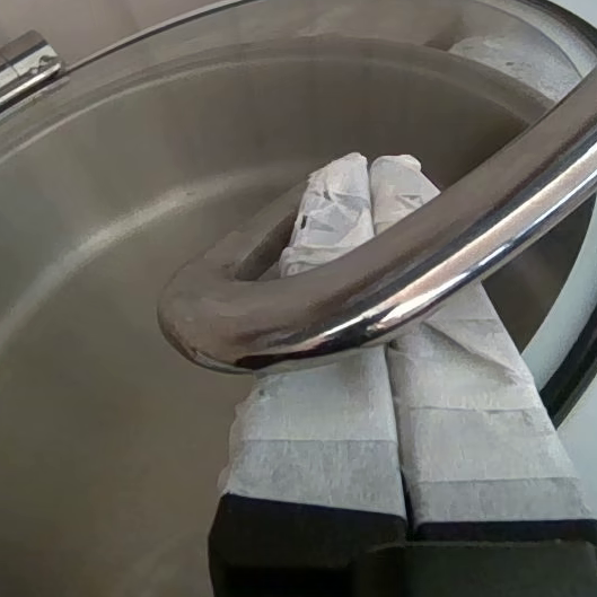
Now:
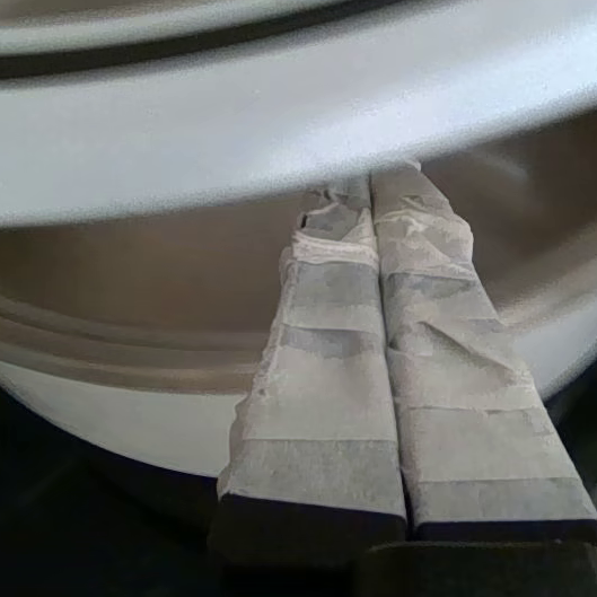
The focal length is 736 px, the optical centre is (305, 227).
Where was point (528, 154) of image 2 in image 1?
hidden
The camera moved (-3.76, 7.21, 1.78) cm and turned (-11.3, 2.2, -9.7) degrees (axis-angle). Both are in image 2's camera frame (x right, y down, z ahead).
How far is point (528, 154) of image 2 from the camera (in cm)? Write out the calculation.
Match in image 1: hidden, so can't triangulate
Depth by eye: about 29.7 cm
